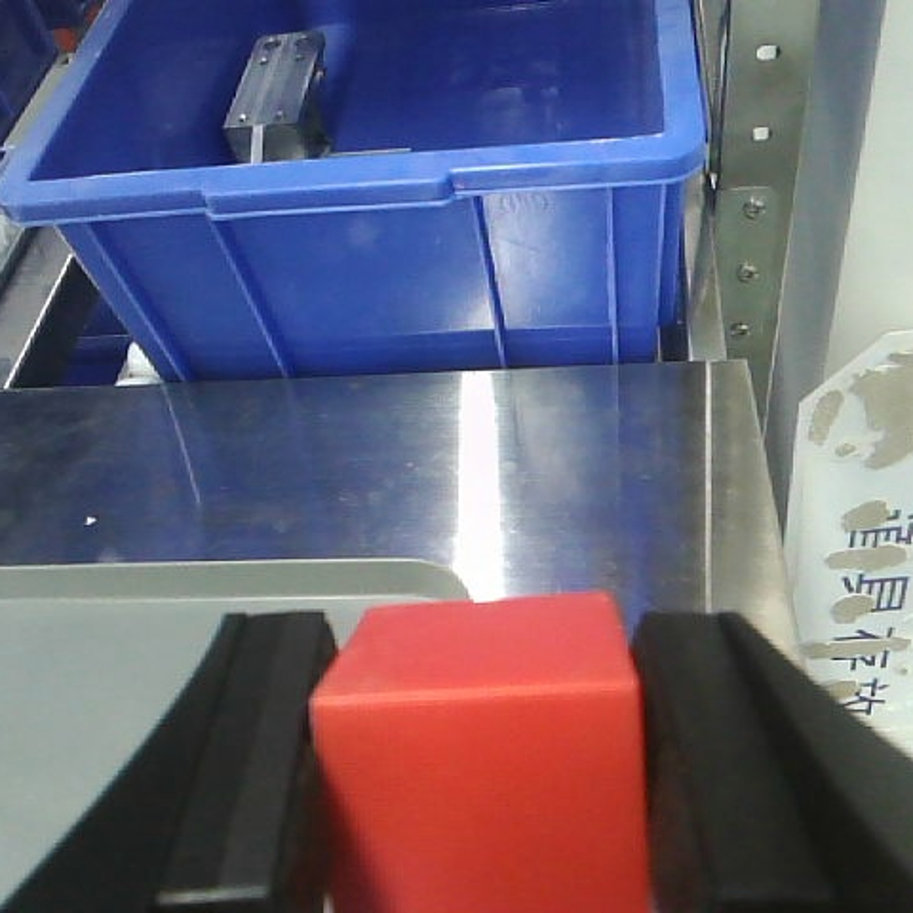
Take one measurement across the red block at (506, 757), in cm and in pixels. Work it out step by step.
Physical size ≈ 3.2 cm
Edge pixels: (324, 767), (641, 751)
Size in pixels = √((641 − 324)² + (767 − 751)²) = 317 px
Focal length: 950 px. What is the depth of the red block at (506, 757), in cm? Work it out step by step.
Distance = focal length × physical size ÷ size in pixels = 950 × 3.2 ÷ 317 = 9.6 cm
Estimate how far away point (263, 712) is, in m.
0.096
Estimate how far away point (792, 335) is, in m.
0.843
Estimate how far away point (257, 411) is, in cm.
55.1
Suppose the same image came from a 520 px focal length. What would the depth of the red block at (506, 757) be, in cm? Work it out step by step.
Distance = focal length × physical size ÷ size in pixels = 520 × 3.2 ÷ 317 = 5.2 cm
